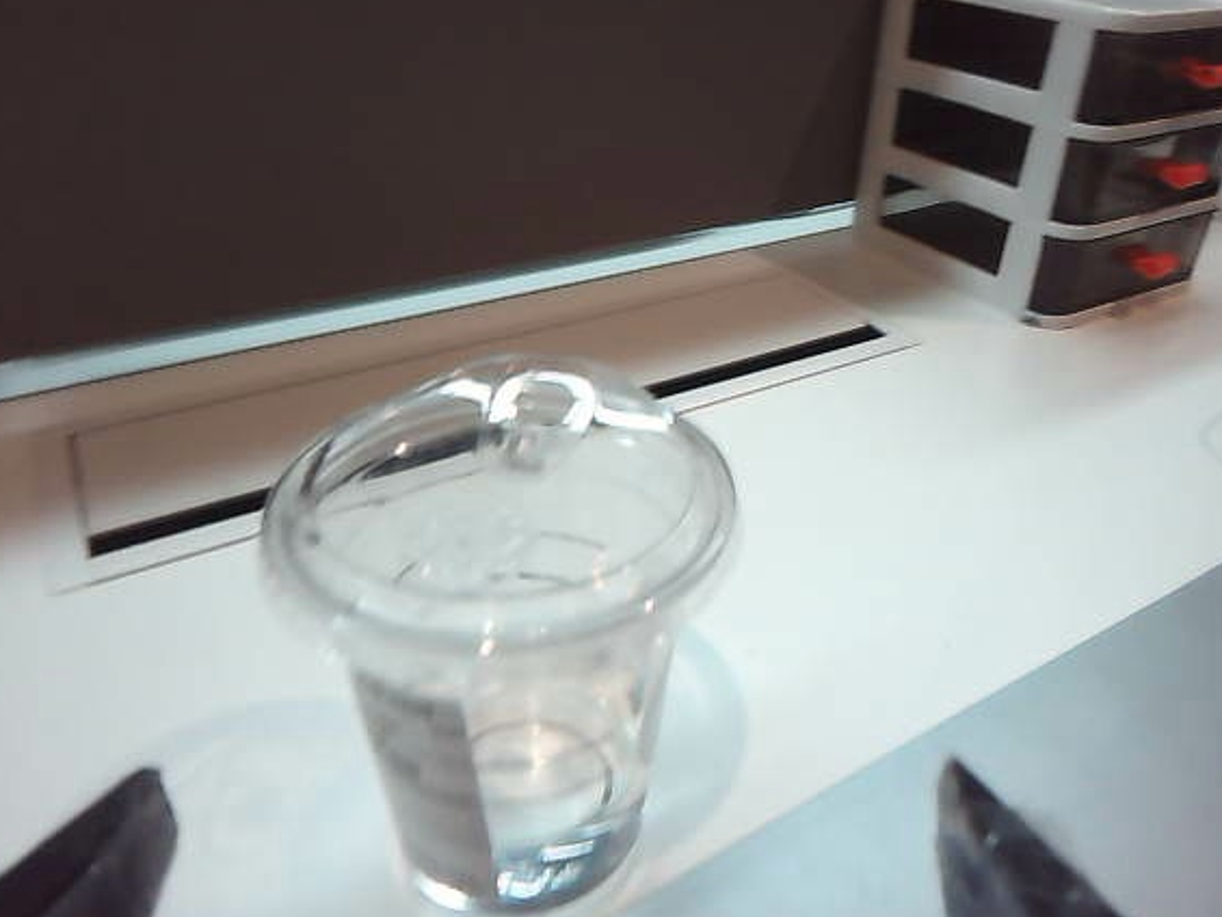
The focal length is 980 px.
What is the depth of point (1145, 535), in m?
0.37
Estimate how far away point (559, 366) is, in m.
0.48
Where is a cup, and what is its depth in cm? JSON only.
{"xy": [505, 623], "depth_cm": 17.4}
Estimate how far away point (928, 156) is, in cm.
55.8
